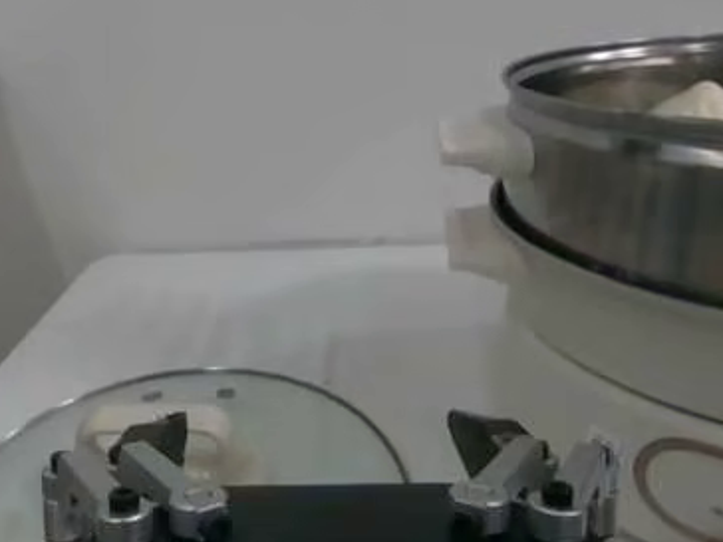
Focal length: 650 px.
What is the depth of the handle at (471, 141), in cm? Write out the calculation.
Real span ≈ 4.7 cm
Endpoints: (439, 141), (529, 141)
Span in pixels = 529 - 439 = 90 px
Distance = focal length * real span / span in pixels = 650 * 4.7 / 90 = 33.9 cm
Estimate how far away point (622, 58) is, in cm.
43.1
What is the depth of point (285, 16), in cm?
63.7
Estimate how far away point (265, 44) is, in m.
0.650
